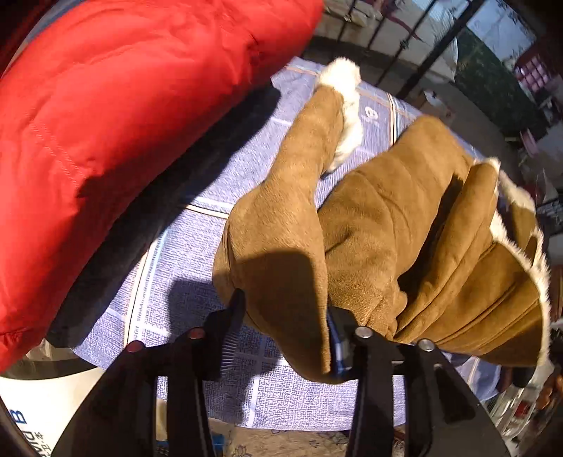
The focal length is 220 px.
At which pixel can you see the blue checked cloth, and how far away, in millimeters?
[225,165], 272 millimeters

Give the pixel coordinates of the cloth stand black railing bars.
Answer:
[438, 51]

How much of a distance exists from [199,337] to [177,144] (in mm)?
129

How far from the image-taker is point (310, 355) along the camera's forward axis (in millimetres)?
92

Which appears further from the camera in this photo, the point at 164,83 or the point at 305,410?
the point at 305,410

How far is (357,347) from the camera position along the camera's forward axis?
71 millimetres

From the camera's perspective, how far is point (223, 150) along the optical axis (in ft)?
0.902

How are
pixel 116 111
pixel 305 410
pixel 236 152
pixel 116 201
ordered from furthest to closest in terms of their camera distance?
pixel 236 152
pixel 305 410
pixel 116 201
pixel 116 111

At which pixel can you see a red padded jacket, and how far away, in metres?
(123, 105), 0.079 metres

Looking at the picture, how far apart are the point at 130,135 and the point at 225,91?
0.076 m

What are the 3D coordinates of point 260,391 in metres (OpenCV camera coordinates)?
(-0.022, 0.181, 0.202)

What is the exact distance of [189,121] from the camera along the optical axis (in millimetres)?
124

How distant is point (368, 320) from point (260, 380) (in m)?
0.156

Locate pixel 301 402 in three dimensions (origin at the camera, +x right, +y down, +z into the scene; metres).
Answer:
(0.026, 0.203, 0.205)

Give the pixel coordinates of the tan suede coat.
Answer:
[405,225]

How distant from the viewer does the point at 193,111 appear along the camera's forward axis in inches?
4.67

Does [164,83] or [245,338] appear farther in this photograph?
[245,338]

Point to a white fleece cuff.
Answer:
(343,76)

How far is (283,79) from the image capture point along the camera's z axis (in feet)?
1.041

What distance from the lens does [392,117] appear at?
13.09 inches

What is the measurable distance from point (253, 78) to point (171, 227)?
7.42 inches

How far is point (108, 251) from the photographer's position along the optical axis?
0.654 ft
